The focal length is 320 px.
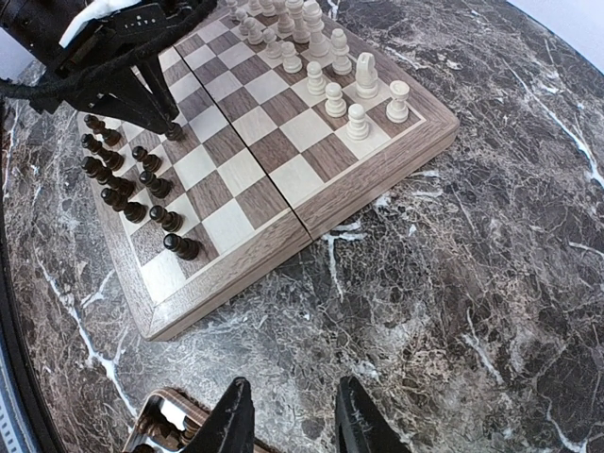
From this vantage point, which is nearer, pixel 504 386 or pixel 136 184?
pixel 504 386

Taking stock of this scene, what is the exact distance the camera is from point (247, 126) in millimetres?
246

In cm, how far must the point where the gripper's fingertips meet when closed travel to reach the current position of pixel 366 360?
12.3

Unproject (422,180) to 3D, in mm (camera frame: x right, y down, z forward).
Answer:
(98, -35, 231)

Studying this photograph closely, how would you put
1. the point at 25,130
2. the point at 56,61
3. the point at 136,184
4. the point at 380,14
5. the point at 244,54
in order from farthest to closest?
the point at 25,130
the point at 380,14
the point at 244,54
the point at 136,184
the point at 56,61

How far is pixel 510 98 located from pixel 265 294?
0.908 feet

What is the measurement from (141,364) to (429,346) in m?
0.221

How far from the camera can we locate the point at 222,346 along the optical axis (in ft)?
0.726

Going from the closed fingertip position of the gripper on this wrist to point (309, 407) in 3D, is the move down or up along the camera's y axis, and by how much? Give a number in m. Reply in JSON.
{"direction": "down", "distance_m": 0.070}

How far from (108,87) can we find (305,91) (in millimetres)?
151

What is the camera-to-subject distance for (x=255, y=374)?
0.211 metres

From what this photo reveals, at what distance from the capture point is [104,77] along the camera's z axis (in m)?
0.156

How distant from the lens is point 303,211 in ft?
0.701

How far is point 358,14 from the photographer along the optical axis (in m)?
0.304

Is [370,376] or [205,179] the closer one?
[370,376]

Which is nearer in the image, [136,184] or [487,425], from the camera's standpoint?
[487,425]

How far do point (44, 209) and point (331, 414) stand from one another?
375 millimetres

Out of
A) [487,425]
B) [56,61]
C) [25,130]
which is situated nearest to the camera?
[56,61]

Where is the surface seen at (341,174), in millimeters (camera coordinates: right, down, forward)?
(33, -36, 217)

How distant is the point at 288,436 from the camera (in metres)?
0.192

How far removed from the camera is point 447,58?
26.3 cm

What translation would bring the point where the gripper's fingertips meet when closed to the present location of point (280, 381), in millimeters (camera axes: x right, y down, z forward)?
(-9, 54, 112)

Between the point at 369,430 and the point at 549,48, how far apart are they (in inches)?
16.19

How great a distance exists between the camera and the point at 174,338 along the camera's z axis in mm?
230

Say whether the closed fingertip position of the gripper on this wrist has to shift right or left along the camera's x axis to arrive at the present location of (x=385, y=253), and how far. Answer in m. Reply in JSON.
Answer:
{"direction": "right", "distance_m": 0.064}

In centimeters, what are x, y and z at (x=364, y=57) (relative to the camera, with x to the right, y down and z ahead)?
(5.0, -11.9, 20.2)

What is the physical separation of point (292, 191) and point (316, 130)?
52 mm
